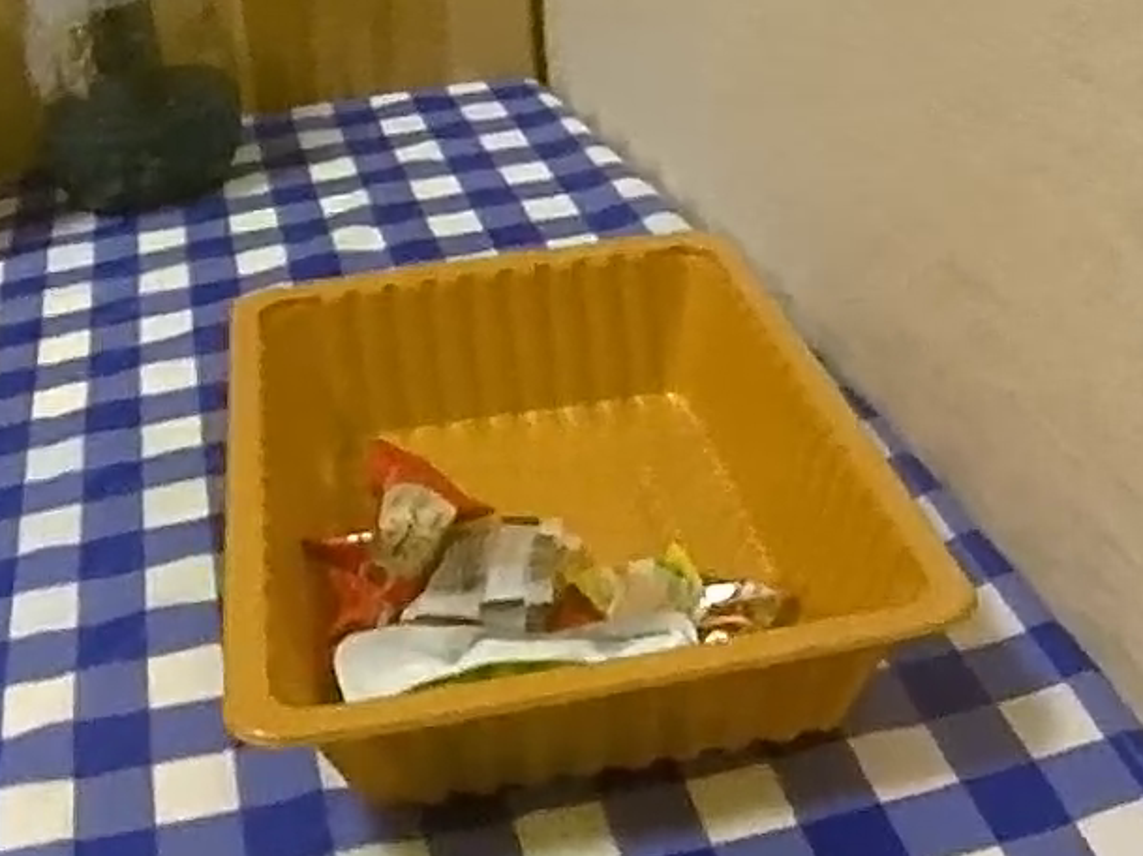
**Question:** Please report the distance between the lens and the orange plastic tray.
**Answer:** 0.597 metres

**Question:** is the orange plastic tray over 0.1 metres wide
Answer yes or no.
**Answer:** yes

